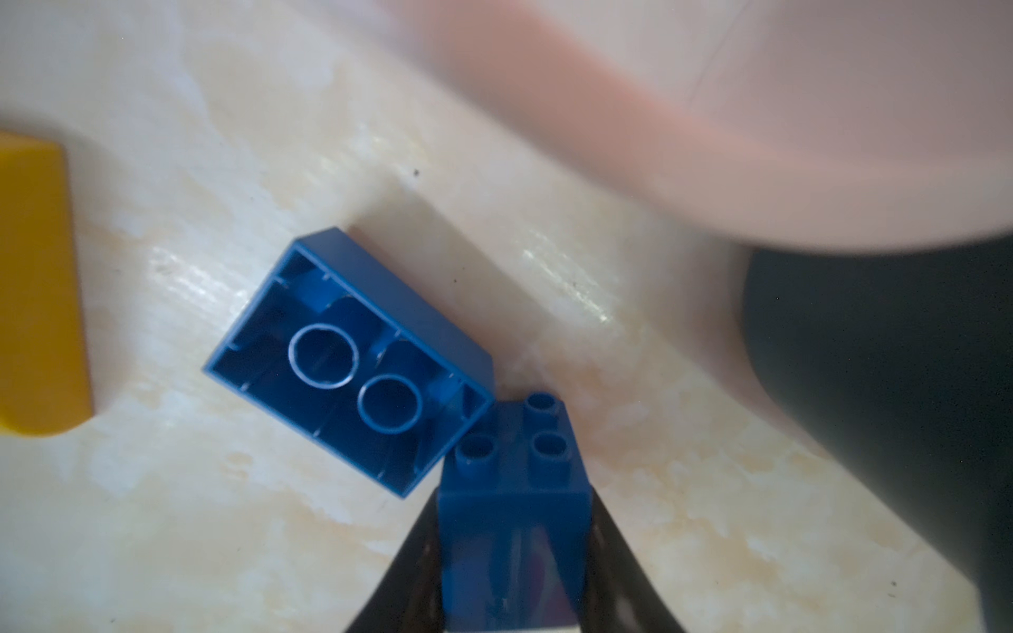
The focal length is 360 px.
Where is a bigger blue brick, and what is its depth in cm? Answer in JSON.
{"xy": [352, 357], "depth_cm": 7.5}
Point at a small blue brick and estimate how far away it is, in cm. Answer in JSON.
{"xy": [515, 494], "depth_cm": 7.1}
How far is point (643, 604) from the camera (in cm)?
5.8
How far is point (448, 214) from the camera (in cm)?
8.6
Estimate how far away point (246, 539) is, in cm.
10.7
